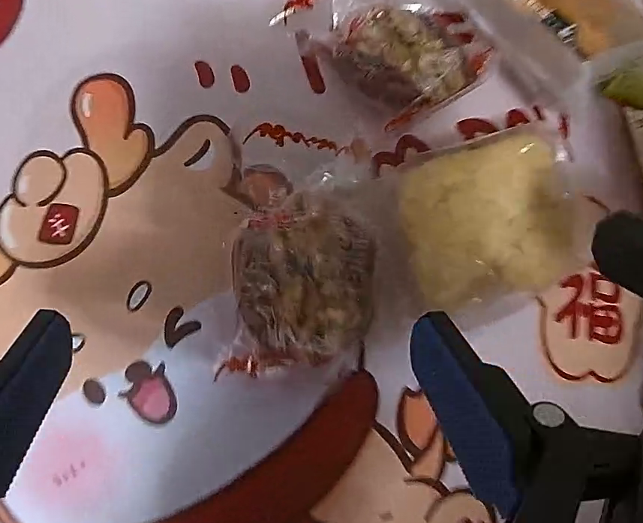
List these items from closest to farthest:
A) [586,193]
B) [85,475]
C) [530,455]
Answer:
[530,455], [85,475], [586,193]

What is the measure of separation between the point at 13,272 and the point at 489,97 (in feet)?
0.718

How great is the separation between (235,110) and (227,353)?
3.68 inches

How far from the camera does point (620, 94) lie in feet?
0.688

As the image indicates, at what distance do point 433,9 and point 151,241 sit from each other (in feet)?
0.561

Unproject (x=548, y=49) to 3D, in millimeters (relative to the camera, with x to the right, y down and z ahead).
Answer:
(93, -77, 152)

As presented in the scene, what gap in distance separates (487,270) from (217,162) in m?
0.108

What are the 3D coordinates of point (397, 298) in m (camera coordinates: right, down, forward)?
(0.029, 0.014, 0.176)

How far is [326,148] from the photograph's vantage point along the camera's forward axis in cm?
17.8

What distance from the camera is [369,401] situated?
6.66 inches

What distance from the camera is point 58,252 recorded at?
153 millimetres

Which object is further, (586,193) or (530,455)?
(586,193)

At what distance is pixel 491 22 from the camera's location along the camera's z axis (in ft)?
0.539

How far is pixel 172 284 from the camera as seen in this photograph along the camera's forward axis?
0.527 ft

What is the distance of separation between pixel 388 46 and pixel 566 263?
0.108 meters

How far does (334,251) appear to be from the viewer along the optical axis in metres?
0.145

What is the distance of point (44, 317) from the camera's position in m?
0.098

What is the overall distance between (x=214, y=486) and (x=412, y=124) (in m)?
0.163

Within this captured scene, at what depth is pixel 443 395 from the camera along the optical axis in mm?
104

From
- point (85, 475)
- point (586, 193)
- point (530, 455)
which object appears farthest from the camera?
point (586, 193)

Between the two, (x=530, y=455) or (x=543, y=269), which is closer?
(x=530, y=455)

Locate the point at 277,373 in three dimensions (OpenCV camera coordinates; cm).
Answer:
(-1.5, 4.1, 16.4)
